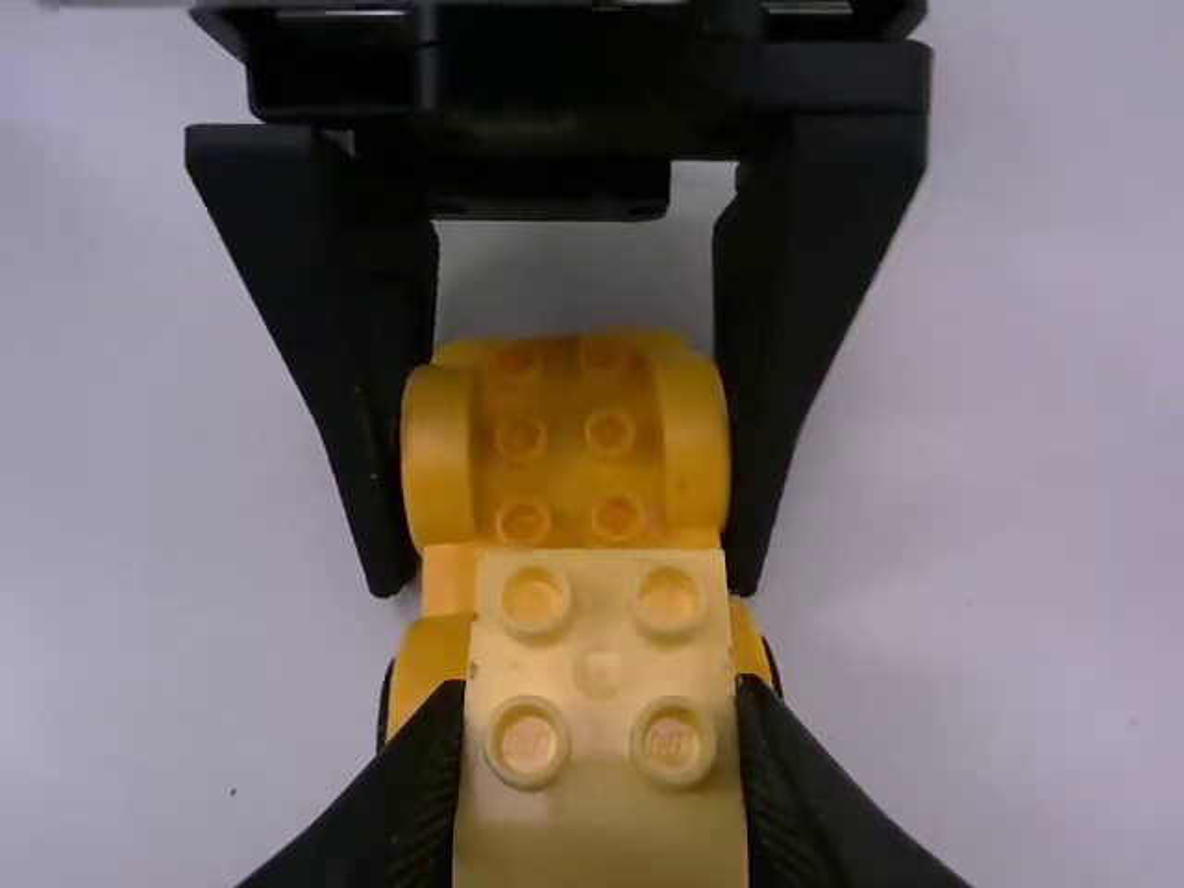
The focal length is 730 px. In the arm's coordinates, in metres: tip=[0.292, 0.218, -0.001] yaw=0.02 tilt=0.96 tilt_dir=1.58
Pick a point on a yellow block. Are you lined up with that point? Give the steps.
Yellow block: pixel (602, 757)
Spot straight below the gripper: (599, 718)
Error right in the image: about 0.001 m
Error up in the image: about -0.006 m
Image right, in the arm's axes = (cos(yaw), sin(yaw)) = (cos(0.02), sin(0.02)) = (1.000, 0.020)
Image up, in the arm's axes = (-sin(yaw), cos(yaw)) = (-0.020, 1.000)
Move = error right * image right + error up * image up = 0.001 * (1.000, 0.020) + (-0.006) * (-0.020, 1.000) = (0.001, -0.006) m
Target = tip + move = (0.292, 0.218) + (0.001, -0.006) = (0.293, 0.212) m
Distance to move = sqrt(0.001^2 + (-0.006)^2) = 0.006 m
Lined up (within 0.02 m)? 0.006 < 0.02, so yes
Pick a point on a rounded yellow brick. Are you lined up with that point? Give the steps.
Rounded yellow brick: pixel (528, 735)
Spot straight below the gripper: (599, 718)
Error right in the image: about -0.008 m
Error up in the image: about -0.004 m
Image right, in the arm's axes = (cos(yaw), sin(yaw)) = (cos(0.02), sin(0.02)) = (1.000, 0.020)
Image up, in the arm's axes = (-sin(yaw), cos(yaw)) = (-0.020, 1.000)
Move = error right * image right + error up * image up = -0.008 * (1.000, 0.020) + (-0.004) * (-0.020, 1.000) = (-0.008, -0.004) m
Target = tip + move = (0.292, 0.218) + (-0.008, -0.004) = (0.284, 0.214) m
Distance to move = sqrt((-0.008)^2 + (-0.004)^2) = 0.009 m
Lined up (within 0.02 m)? 0.009 < 0.02, so yes
